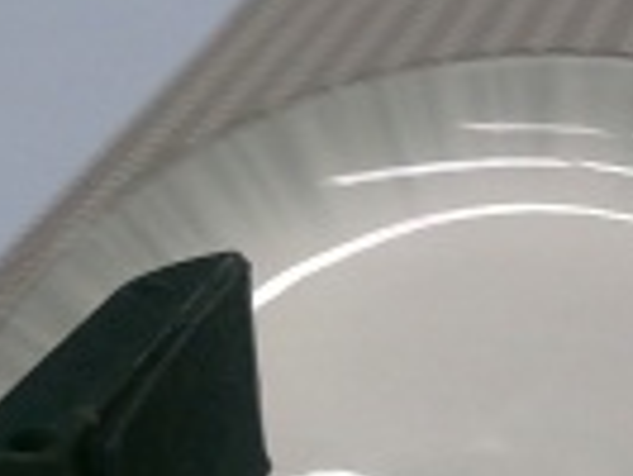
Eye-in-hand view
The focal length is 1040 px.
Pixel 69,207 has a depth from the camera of 27.4 centimeters.
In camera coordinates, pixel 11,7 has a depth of 36.1 centimeters.
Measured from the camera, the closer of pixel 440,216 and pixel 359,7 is pixel 440,216.
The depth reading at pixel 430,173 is 23.5 centimeters.
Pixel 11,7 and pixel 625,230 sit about 22.8 centimeters from each other.
